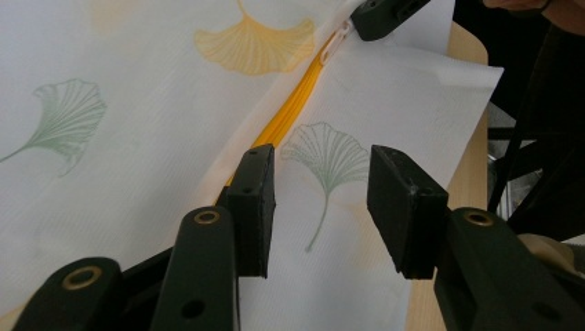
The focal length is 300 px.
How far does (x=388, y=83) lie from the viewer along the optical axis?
216mm

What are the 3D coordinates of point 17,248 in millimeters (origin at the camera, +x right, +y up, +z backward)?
(-101, -30, -109)

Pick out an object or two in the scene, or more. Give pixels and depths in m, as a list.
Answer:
- orange teeth [293, 111]: 0.180 m

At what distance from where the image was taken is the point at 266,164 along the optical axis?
0.093 meters

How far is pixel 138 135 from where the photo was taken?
0.462ft

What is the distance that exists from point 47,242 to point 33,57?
0.088m

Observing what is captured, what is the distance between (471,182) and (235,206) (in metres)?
0.238

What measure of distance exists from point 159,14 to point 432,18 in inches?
9.67

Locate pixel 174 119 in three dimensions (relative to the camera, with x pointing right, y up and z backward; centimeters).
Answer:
(-6.0, 2.3, -15.1)

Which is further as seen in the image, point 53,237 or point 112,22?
point 112,22

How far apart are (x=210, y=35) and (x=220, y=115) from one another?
0.056 m

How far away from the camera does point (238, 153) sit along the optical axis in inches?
6.15

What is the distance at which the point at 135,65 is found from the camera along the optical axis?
6.11 inches

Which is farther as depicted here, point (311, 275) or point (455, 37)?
point (455, 37)

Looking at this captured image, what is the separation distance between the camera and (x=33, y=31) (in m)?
0.144

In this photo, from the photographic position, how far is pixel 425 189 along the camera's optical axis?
0.077 m

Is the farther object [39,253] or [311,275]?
[311,275]

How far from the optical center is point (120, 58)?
0.154 meters
